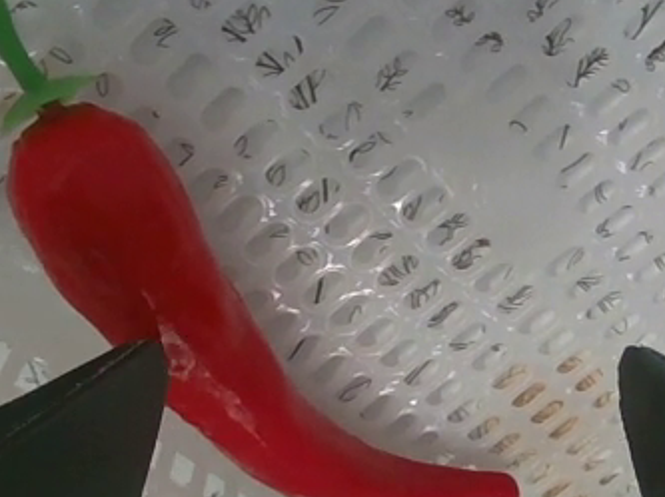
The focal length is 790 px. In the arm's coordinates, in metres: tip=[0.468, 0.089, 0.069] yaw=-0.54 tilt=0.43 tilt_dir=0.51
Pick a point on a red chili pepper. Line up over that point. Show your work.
Red chili pepper: at (152, 306)
Going straight down, the gripper lands at: (346, 252)
Offset right in the image ≈ -0.043 m
Offset up in the image ≈ 0.009 m (as if seen from straight overhead; perspective puts the point's pixel below the landing spot)
Image right, in the arm's axes = (cos(yaw), sin(yaw)) = (cos(-0.54), sin(-0.54)) = (0.858, -0.514)
Image up, in the arm's axes = (-sin(yaw), cos(yaw)) = (0.514, 0.858)
Move = offset right · image right + offset up · image up = -0.043 · (0.858, -0.514) + 0.009 · (0.514, 0.858) = (-0.032, 0.030) m
Goal = tip + move = (0.468, 0.089) + (-0.032, 0.030) = (0.436, 0.119) m
Length of the move = √((-0.032)² + 0.030²) = 0.044 m
Lined up before moving (within 0.02 m)? 0.044 ≥ 0.02, so no
